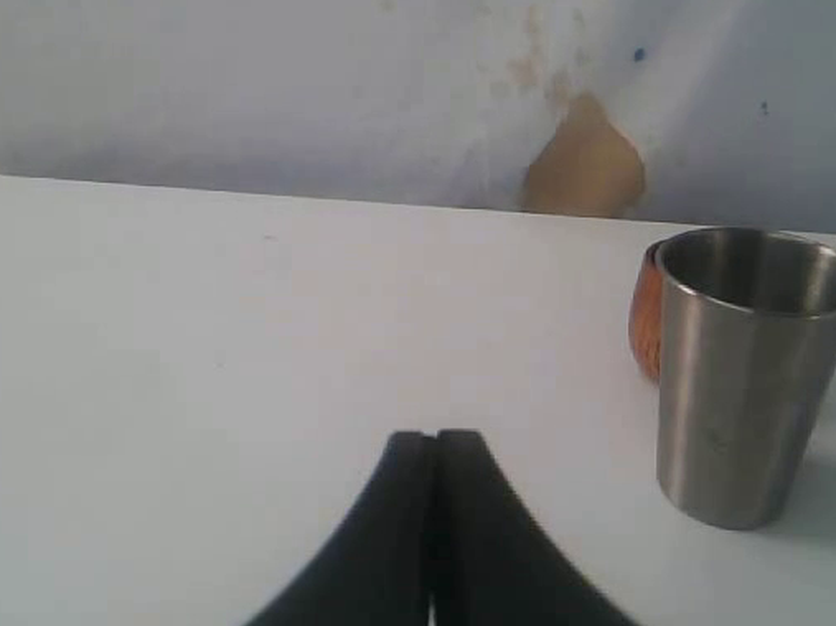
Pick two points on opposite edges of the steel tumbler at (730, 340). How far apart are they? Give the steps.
Physical size: about 13.3 cm
Opposite edges: (665, 495), (777, 233)
Apparent size = sqrt((777 - 665)^2 + (495 - 233)^2) = 285 px
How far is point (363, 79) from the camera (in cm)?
70.7
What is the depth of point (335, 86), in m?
0.713
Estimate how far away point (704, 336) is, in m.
0.327
